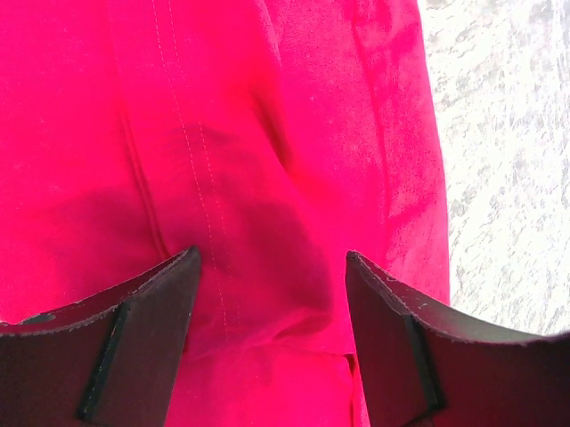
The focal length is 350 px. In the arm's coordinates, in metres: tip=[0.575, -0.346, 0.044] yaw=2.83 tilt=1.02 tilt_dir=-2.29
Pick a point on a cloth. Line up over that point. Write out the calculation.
Cloth: at (260, 132)
Where the gripper would land: (260, 255)
Error right in the image ≈ -0.003 m
Error up in the image ≈ 0.054 m
Image right, in the arm's axes = (cos(yaw), sin(yaw)) = (cos(2.83), sin(2.83)) = (-0.952, 0.307)
Image up, in the arm's axes = (-sin(yaw), cos(yaw)) = (-0.307, -0.952)
Move = error right × image right + error up × image up = -0.003 × (-0.952, 0.307) + 0.054 × (-0.307, -0.952) = (-0.014, -0.052) m
New position = tip + move = (0.575, -0.346) + (-0.014, -0.052) = (0.561, -0.398) m
Length of the move = √((-0.014)² + (-0.052)²) = 0.054 m
Lined up before moving (within 0.02 m)? 0.054 ≥ 0.02, so no
